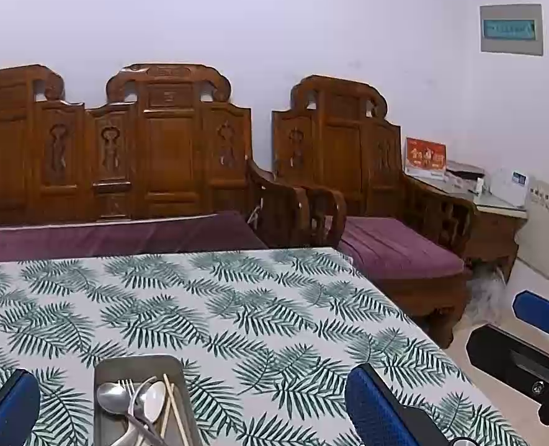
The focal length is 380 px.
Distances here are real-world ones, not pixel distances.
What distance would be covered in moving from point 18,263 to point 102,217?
67.6cm

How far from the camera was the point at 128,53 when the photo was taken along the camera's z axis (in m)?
1.418

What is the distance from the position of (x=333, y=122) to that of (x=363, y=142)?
0.618 feet

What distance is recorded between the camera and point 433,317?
59.48 inches

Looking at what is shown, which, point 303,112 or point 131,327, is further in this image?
point 303,112

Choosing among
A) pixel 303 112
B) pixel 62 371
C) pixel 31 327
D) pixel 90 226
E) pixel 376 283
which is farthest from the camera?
pixel 303 112

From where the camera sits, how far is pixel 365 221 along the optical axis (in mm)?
1724

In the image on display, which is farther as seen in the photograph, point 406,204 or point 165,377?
point 406,204

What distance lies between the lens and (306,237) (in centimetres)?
115.6

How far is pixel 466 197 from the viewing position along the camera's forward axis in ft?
5.041

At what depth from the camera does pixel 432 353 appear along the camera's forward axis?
2.212ft

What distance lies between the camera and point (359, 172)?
1.842 metres

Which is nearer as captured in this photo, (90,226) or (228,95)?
(90,226)

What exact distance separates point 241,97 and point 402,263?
970 mm

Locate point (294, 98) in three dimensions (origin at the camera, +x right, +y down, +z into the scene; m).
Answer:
(0.110, -0.570, 1.701)

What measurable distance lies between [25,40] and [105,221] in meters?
0.892

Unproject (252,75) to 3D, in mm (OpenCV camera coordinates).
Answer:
(-77, -659, 1626)

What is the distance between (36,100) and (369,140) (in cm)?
153.8

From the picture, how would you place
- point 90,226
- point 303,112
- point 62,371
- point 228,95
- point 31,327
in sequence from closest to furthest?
point 62,371 < point 31,327 < point 90,226 < point 228,95 < point 303,112

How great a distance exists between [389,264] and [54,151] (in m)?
1.365

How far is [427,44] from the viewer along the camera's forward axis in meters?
1.862

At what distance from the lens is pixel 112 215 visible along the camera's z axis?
57.39 inches

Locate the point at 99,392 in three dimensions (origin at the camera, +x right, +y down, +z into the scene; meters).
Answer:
(-0.221, 0.221, 0.421)
